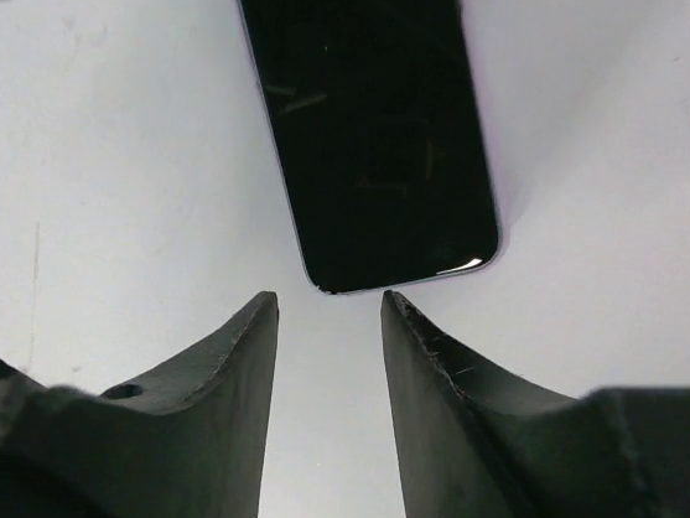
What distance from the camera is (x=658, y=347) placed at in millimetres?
191

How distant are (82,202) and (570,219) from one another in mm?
202

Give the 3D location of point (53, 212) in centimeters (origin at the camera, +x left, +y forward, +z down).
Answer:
(13.0, 21.0, -2.1)

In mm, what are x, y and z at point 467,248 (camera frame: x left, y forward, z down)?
(-45, 182, -4)

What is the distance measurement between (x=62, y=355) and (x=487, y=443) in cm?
23.3

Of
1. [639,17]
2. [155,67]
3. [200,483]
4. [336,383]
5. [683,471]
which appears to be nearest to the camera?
[683,471]

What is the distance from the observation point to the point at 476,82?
0.587 ft

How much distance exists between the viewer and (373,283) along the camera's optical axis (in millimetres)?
187

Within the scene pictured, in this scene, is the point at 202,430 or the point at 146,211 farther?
the point at 146,211

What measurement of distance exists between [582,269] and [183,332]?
0.17 metres

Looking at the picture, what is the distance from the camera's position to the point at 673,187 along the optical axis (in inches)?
6.98

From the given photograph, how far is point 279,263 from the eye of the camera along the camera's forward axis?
0.668ft

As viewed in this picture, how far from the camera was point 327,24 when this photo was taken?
0.555ft

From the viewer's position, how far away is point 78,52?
7.51 inches

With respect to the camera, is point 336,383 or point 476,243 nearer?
point 476,243

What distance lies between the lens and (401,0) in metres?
0.17

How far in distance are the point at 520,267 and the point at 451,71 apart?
0.259 feet

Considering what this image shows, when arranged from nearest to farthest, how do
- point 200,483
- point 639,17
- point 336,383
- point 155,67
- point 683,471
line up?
point 683,471 < point 200,483 < point 639,17 < point 155,67 < point 336,383

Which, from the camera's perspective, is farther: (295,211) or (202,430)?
(295,211)

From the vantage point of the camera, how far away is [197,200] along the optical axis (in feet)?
0.66

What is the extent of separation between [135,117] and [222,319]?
0.304 ft

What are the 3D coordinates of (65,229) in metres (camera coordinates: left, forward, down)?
(0.126, 0.211, -0.013)

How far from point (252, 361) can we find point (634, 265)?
155 mm
